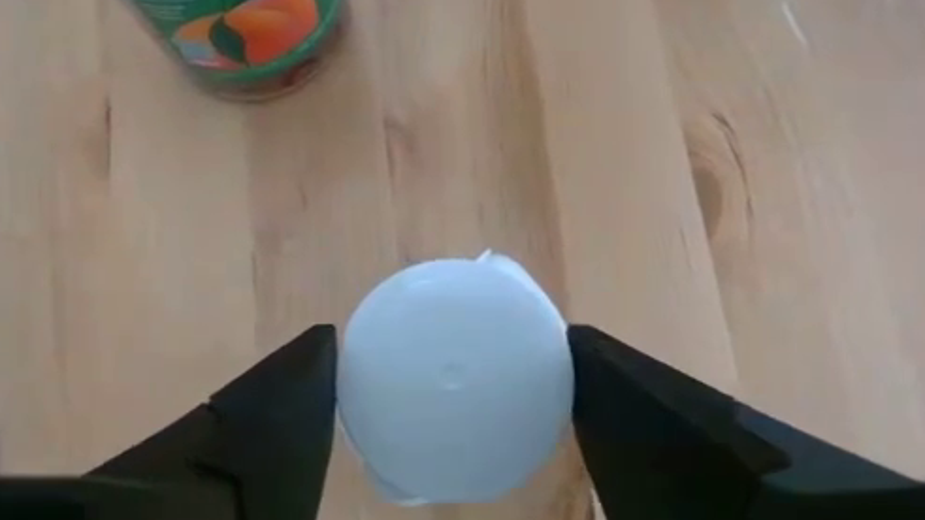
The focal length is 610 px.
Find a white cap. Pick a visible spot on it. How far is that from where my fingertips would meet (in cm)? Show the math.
Where the fingertips would meet: pixel (460, 346), depth ~ 10.9 cm
White cap: pixel (453, 360), depth ~ 9.9 cm
Ahead = object depth - fingertip depth = 9.9 - 10.9 = -1.0 cm
Right of the fingertips ~ -0.2 cm
Down from the fingertips ~ 0.1 cm
Total distance = sqrt(ahead**2 + right**2 + down**2) = sqrt((-1.0)**2 + (-0.2)**2 + 0.1**2) = 1.0 cm
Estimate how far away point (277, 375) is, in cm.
8.3
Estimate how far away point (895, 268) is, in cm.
17.6
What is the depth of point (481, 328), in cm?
10.0
